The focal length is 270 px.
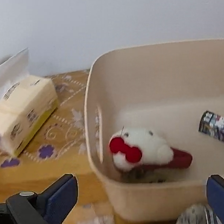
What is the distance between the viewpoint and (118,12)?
444 millimetres

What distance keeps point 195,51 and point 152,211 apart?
0.713 ft

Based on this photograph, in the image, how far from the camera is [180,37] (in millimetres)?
489

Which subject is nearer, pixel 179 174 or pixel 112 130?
pixel 179 174

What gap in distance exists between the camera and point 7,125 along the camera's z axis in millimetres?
361

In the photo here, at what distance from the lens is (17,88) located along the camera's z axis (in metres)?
0.394

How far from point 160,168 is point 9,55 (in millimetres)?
348

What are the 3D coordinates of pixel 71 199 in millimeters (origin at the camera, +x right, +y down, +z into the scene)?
(-21, 42, 129)

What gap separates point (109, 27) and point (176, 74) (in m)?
0.160

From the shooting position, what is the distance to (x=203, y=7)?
0.445 m

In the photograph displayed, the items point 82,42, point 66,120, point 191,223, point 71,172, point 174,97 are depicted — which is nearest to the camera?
point 191,223

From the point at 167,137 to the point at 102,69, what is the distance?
0.439 feet

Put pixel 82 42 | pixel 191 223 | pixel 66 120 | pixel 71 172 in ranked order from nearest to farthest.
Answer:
pixel 191 223, pixel 71 172, pixel 66 120, pixel 82 42

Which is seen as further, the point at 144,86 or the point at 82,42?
the point at 82,42

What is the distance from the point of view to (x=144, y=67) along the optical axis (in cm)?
36.9

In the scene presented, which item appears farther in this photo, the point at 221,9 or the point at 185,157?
the point at 221,9

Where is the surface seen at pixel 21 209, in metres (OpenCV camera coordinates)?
(-0.033, 0.034, 0.089)

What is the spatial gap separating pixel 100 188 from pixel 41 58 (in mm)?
274

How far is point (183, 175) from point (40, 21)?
0.336 meters

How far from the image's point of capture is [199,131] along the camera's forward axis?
381 mm

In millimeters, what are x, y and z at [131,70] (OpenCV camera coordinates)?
(26, -57, 370)

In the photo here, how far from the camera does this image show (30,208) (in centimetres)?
9.0

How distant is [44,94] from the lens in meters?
0.411
